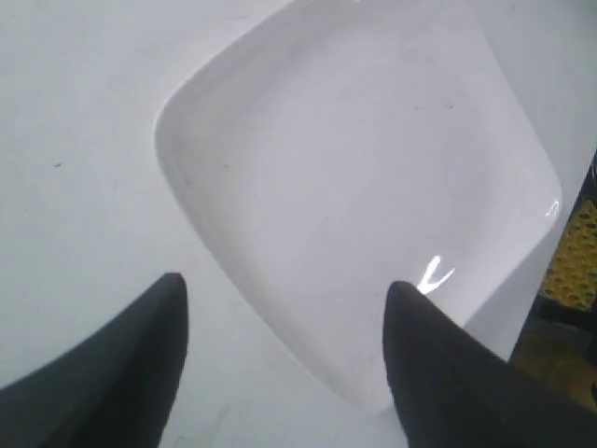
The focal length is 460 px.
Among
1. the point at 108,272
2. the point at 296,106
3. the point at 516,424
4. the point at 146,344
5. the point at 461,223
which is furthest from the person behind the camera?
the point at 461,223

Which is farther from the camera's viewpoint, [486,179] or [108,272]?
[486,179]

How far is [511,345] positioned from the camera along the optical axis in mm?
346

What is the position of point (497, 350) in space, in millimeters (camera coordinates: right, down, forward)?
(146, 106, 339)

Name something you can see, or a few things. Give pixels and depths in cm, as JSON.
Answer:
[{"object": "plate", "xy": [373, 167], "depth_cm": 29.8}]

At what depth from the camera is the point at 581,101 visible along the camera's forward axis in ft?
1.233

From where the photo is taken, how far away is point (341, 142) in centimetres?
28.9

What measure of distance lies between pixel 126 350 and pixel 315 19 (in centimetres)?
24.7

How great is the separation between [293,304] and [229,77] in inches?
5.39

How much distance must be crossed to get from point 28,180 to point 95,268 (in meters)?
0.052

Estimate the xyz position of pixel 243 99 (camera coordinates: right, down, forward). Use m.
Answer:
(-0.031, -0.061, 0.264)

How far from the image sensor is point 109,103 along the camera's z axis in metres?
0.237

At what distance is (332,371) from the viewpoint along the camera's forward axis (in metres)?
0.286

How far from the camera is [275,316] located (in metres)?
0.270

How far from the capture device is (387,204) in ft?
0.991

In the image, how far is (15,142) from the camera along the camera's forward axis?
220mm

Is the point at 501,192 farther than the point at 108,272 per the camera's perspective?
Yes

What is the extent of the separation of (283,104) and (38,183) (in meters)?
0.136
